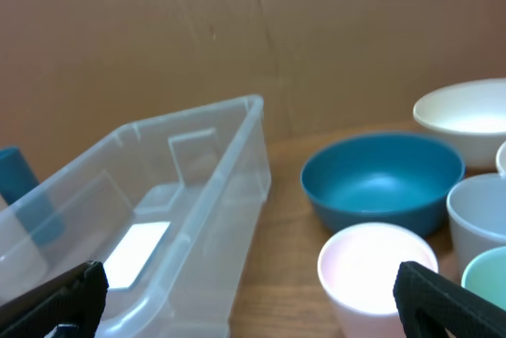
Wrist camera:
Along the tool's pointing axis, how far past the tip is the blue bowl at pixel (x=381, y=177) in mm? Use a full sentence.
The along-axis distance from the fingertips to the blue bowl works out to 294mm.
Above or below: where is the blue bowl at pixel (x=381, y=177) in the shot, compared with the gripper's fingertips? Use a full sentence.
In the shot, the blue bowl at pixel (x=381, y=177) is above the gripper's fingertips.
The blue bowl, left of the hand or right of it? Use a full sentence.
Relative to my fingers, the blue bowl is on my right.
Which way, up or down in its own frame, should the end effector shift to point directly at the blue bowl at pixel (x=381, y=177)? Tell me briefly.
Move the gripper down.
